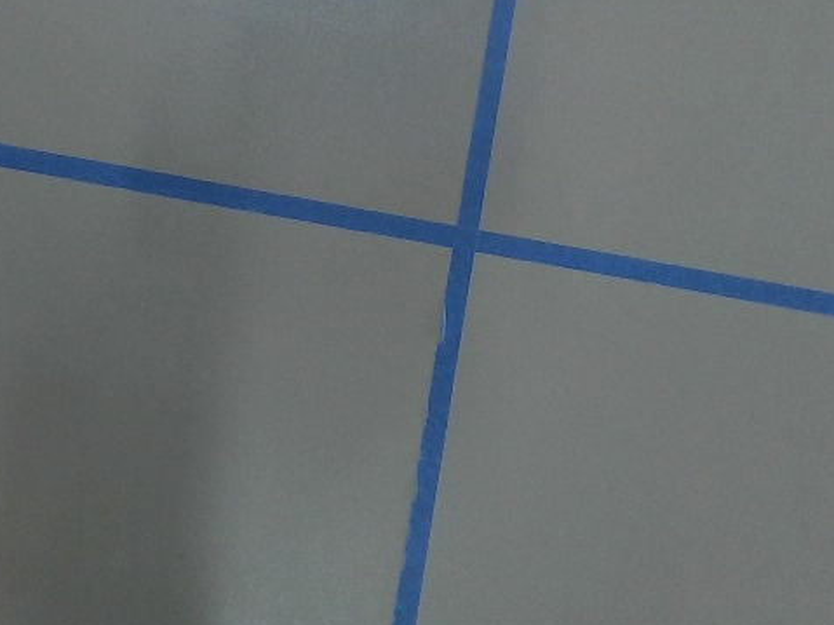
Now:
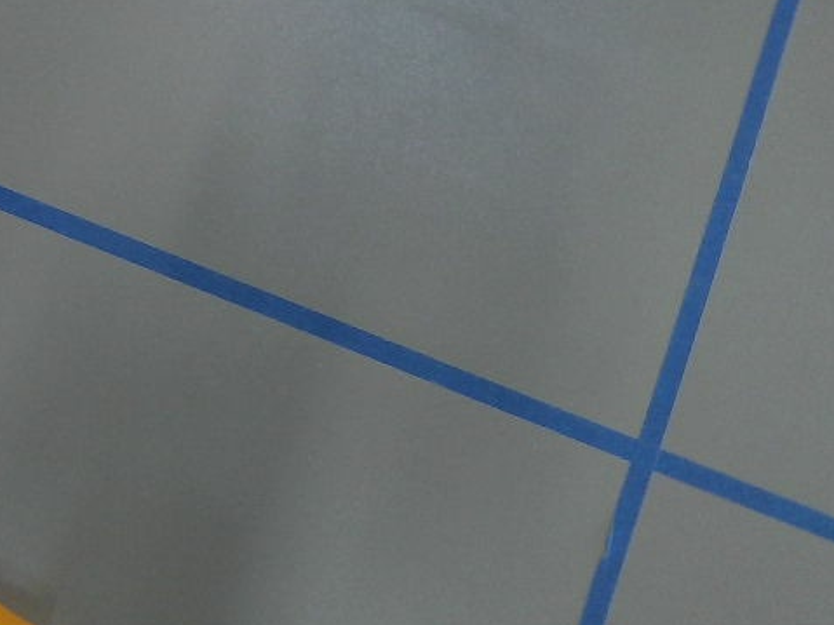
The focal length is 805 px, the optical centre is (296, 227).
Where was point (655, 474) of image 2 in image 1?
[477, 254]
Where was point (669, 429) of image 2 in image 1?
[484, 210]
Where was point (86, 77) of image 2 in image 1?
out of view
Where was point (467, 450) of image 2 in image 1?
[295, 268]
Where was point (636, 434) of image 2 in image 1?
[454, 221]
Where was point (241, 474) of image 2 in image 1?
[81, 335]
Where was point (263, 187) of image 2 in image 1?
[50, 56]
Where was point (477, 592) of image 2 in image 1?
[328, 398]
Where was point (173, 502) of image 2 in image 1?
[20, 374]
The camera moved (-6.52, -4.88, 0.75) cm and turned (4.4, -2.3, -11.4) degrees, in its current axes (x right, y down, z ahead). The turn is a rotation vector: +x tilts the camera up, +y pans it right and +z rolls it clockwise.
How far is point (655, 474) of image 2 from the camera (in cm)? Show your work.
Match in image 1: (477, 254)
Lens distortion: small
With the camera's turn undone = (477, 254) rotated by (-4.4, 2.3, 11.4) degrees = (497, 356)
Disparity in x = 497 - 655 = -158 px
Pixels from centre = 497 - 296 = 201 px
Depth = (focal length * move right - pixels from centre * move ahead) / disparity = (805 * (-6.52) - 201 * 0.75) / (-158) = (-5248.6 - 150.75) / (-158) = -5399.35 / (-158) = 34.2 cm
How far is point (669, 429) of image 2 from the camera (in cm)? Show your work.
Match in image 1: (484, 210)
Lens distortion: small
With the camera's turn undone = (484, 210) rotated by (-4.4, 2.3, 11.4) degrees = (512, 313)
Disparity in x = 512 - 669 = -157 px
Pixels from centre = 512 - 296 = 216 px
Depth = (focal length * move right - pixels from centre * move ahead) / disparity = (805 * (-6.52) - 216 * 0.75) / (-157) = (-5248.6 - 162) / (-157) = -5410.6 / (-157) = 34.5 cm
